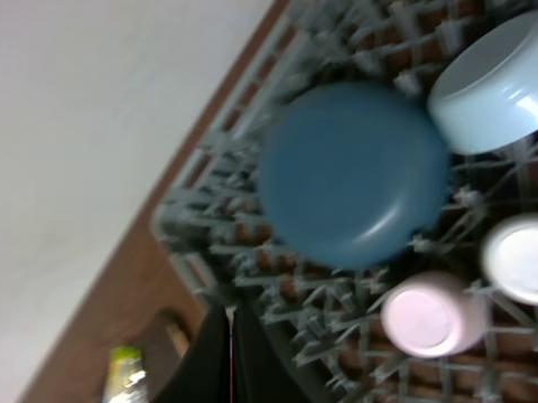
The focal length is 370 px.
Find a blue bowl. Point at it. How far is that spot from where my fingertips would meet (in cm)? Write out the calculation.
Where the fingertips would meet: pixel (222, 333), depth ≈ 9.5 cm
Blue bowl: pixel (354, 161), depth ≈ 33.5 cm
Forward = object depth - fingertip depth = 33.5 - 9.5 = 24.0 cm
Right of the fingertips ≈ 12.2 cm
Down from the fingertips ≈ -7.0 cm
Straight-line distance = √(forward² + right² + down²) = √(24.0² + 12.2² + (-7.0)²) = 27.8 cm
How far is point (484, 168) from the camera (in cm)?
34.4
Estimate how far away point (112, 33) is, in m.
0.470
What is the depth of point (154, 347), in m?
0.624
